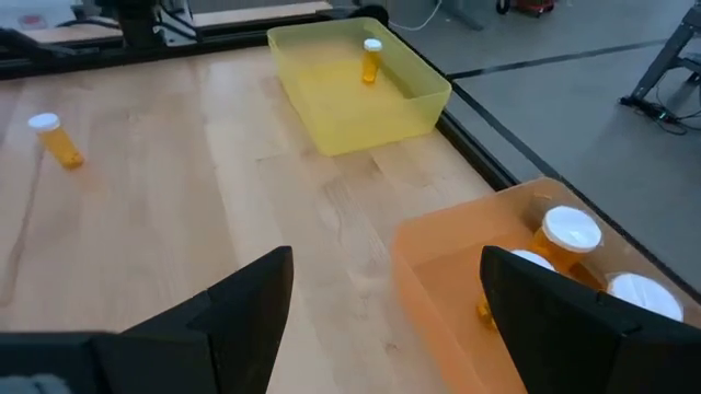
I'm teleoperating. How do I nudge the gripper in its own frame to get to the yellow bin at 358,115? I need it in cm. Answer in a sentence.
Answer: My fingers reach the yellow bin at 358,115 once I move 0.4 cm to the left, 0.1 cm up and 32.8 cm forward.
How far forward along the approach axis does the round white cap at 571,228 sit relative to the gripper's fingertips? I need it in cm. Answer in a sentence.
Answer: Along where the gripper points, the separation between its tips and the round white cap at 571,228 is 17.6 cm.
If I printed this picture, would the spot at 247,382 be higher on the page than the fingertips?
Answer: No.
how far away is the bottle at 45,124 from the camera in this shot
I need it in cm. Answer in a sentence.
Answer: From the lens, the bottle at 45,124 is about 37.8 cm away.
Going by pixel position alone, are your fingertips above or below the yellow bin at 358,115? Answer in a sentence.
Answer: The fingertips appear below the yellow bin at 358,115 in the image.
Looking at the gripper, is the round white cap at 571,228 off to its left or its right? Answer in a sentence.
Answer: For alignment with the round white cap at 571,228, the direction of travel is right.
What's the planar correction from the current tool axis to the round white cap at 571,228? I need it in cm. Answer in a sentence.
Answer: The in-plane displacement from the gripper axis to the round white cap at 571,228 amounts to 17.5 cm to the right and 7.2 cm down.
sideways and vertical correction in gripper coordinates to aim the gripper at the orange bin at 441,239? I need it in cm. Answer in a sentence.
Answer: Aligning the claw with the orange bin at 441,239 in the end effector's frame takes 7.3 cm to the right and 9.6 cm down.
